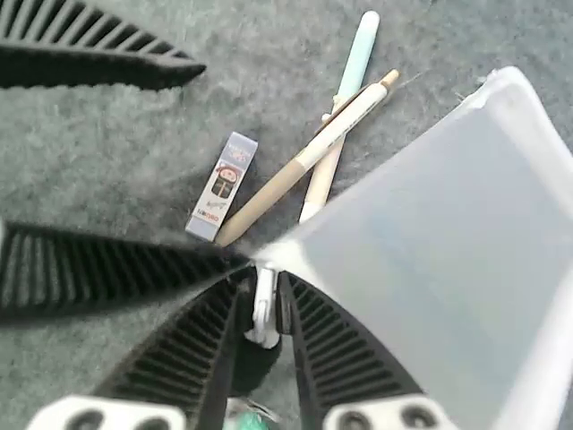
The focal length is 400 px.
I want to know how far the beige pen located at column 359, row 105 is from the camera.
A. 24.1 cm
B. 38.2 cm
A
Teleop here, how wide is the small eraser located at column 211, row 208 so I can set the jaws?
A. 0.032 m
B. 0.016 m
B
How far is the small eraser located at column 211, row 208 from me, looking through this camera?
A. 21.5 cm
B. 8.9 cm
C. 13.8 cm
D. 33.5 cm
A
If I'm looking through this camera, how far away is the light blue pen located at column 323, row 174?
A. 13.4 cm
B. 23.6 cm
B
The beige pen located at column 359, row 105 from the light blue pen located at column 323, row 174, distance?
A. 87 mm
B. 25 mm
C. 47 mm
C
